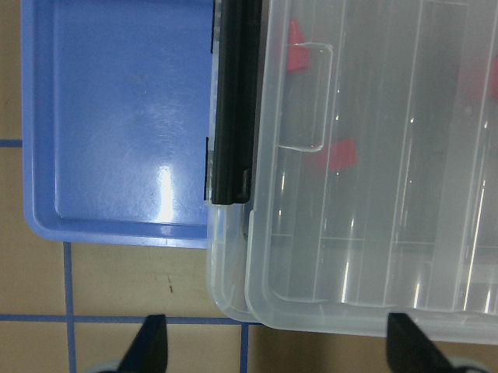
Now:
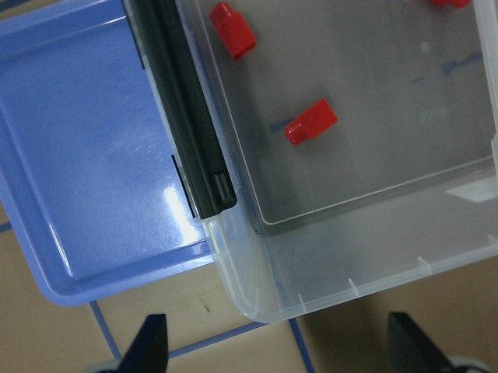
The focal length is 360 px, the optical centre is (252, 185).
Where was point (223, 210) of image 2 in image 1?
[234, 204]
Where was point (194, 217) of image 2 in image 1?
[205, 199]
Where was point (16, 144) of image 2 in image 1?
[56, 72]
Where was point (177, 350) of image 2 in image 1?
[127, 318]
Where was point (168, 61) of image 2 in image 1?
[237, 54]
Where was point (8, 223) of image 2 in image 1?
[19, 141]
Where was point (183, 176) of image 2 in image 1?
[209, 159]
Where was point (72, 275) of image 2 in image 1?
[58, 211]
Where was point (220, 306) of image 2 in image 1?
[184, 291]
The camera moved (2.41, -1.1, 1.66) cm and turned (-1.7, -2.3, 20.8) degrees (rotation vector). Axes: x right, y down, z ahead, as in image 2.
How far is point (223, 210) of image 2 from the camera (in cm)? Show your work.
Same point in image 1: (234, 204)
Lens distortion: small
Corrected for the turn = (234, 204) rotated by (1.7, 2.3, -20.8) degrees = (254, 196)
Parallax in x = 254 - 223 = 31 px
Pixels from centre = 254 - 252 = 2 px
Depth = (focal length * move right - pixels from centre * move ahead) / parallax = (360 * 2.41 - 2 * 1.66) / 31 = (867.6 - 3.32) / 31 = 864.28 / 31 = 27.9 cm
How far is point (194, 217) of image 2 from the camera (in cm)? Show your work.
Same point in image 1: (205, 199)
Lens distortion: small
Corrected for the turn = (205, 199) rotated by (1.7, 2.3, -20.8) degrees = (225, 202)
Parallax in x = 225 - 194 = 31 px
Pixels from centre = 225 - 252 = -27 px
Depth = (focal length * move right - pixels from centre * move ahead) / parallax = (360 * 2.41 - (-27) * 1.66) / 31 = (867.6 - (-44.82)) / 31 = 912.42 / 31 = 29.4 cm
